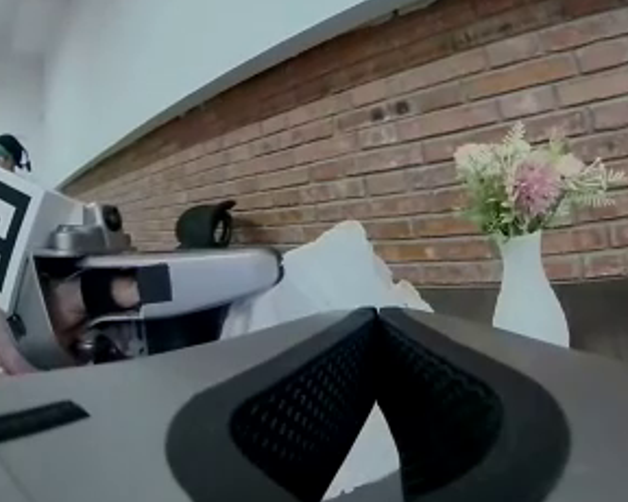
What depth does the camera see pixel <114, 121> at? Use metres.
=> 1.516 metres.
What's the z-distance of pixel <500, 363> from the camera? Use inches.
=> 2.9 inches.
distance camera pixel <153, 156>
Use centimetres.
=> 160.5 centimetres.
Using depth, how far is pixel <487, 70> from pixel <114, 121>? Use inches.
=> 67.6 inches.
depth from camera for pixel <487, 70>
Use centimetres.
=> 54.3 centimetres.
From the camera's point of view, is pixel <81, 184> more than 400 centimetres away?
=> No.
